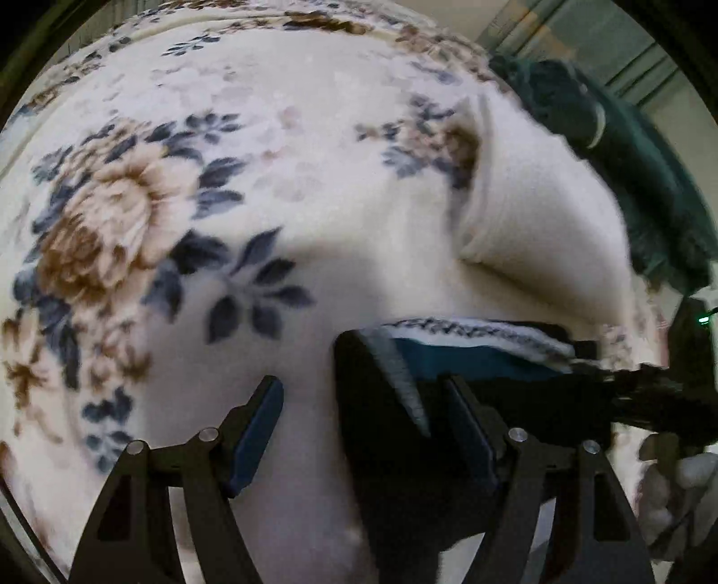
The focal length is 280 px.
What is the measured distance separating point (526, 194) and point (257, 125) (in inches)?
7.58

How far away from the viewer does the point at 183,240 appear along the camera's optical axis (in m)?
0.103

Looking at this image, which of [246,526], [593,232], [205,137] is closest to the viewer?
[246,526]

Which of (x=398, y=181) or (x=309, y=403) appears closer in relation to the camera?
(x=309, y=403)

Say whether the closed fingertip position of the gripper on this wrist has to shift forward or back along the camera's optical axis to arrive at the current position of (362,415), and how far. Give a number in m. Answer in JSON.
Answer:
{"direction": "back", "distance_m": 0.025}

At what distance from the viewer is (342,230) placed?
0.442 feet

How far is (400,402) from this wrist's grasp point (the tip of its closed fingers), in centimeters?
2.8

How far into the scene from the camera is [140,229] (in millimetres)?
95

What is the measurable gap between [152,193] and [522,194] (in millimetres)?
234

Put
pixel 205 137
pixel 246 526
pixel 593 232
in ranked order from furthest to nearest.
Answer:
pixel 593 232
pixel 205 137
pixel 246 526

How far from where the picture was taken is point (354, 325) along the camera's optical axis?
0.120 metres

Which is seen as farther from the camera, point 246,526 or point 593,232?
point 593,232

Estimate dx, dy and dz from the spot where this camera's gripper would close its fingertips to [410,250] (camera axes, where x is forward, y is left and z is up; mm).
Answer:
(18, -27, 64)

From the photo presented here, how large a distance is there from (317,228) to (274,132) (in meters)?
0.080

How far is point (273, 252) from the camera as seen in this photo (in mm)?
117

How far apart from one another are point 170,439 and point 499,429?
0.388ft

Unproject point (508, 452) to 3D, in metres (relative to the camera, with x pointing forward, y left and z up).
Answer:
(0.066, -0.044, -0.045)

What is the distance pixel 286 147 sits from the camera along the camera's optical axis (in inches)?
5.58

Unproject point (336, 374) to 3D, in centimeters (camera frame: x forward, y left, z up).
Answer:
(11.5, 1.1, -3.0)

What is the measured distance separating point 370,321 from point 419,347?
2.5 centimetres

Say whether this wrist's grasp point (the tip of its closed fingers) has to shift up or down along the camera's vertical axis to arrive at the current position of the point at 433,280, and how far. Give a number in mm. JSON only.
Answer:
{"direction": "up", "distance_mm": 48}

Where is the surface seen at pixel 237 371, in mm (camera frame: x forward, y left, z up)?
(96, 48, -26)

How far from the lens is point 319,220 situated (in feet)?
0.432

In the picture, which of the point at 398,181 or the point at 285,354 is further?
the point at 398,181

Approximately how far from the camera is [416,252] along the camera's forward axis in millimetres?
150

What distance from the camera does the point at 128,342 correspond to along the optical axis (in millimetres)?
80

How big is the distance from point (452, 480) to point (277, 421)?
7.7cm
